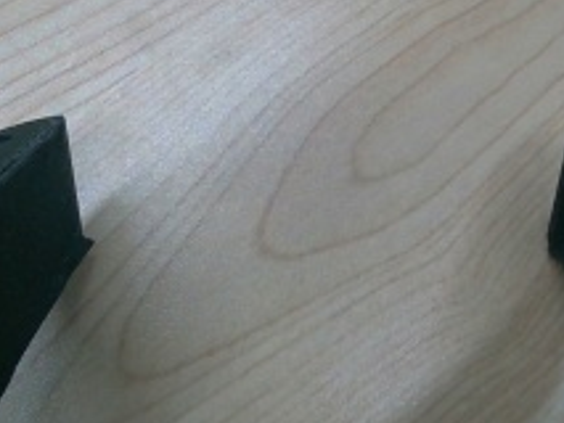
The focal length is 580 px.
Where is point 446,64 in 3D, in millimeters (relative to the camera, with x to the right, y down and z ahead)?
(34, -30, 117)

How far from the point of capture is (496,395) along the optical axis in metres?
0.097

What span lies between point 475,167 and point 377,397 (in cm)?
4.6

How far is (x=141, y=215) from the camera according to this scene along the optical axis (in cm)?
10.6

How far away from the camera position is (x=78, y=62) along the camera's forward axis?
0.116 m

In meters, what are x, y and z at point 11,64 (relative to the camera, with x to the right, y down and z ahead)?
(-0.055, -0.030, 0.115)

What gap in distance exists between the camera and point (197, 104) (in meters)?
0.113

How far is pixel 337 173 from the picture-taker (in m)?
0.109

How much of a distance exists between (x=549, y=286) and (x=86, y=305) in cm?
8.2

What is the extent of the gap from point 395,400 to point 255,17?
0.261 ft

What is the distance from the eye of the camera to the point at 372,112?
0.371 ft

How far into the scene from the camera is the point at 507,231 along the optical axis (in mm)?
106

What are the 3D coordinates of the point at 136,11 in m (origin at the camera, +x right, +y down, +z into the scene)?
(-0.031, -0.043, 0.119)

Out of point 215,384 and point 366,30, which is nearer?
point 215,384

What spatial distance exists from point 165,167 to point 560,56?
8.4 centimetres

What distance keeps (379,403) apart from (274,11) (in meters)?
0.080

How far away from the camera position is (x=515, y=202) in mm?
108

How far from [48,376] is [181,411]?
0.023 meters

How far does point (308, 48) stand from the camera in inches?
4.61
